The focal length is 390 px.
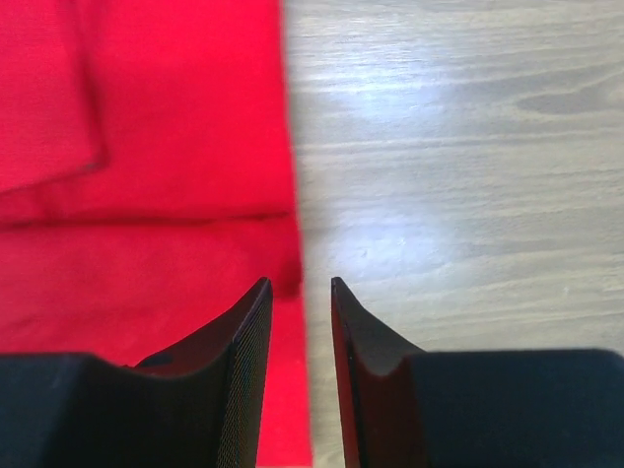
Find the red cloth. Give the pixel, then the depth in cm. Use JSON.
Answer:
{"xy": [174, 125], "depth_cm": 17.0}

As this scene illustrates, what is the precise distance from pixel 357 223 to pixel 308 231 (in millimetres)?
25

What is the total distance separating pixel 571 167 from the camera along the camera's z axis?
0.195m

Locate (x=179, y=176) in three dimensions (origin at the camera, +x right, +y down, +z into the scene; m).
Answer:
(-0.060, -0.026, 0.177)

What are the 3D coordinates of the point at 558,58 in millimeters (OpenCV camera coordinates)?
(115, -82, 178)

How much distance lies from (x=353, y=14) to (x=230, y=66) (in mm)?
58

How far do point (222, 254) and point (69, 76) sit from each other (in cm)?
9.5

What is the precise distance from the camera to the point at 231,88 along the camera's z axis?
0.545 feet

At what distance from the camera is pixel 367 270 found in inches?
8.03

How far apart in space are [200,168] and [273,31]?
67 mm

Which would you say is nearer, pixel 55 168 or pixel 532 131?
pixel 55 168

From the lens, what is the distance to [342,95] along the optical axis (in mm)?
176

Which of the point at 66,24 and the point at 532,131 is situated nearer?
the point at 66,24

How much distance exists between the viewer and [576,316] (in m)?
0.224

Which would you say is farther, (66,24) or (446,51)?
(446,51)

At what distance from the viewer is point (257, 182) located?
18.0 cm

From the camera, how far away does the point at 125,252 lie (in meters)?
0.177

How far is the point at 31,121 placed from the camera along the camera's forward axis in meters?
0.157
